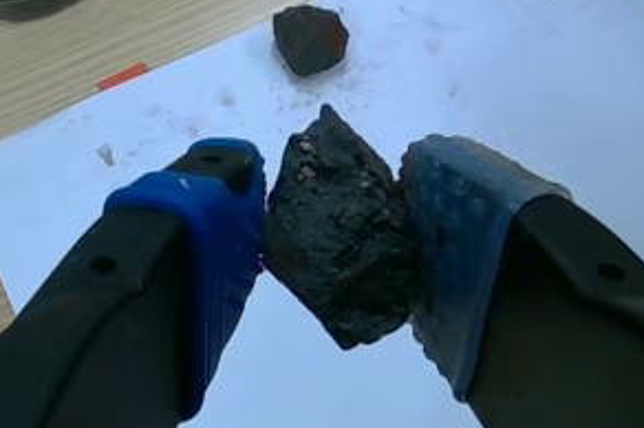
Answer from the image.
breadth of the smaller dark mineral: 1.0 in.
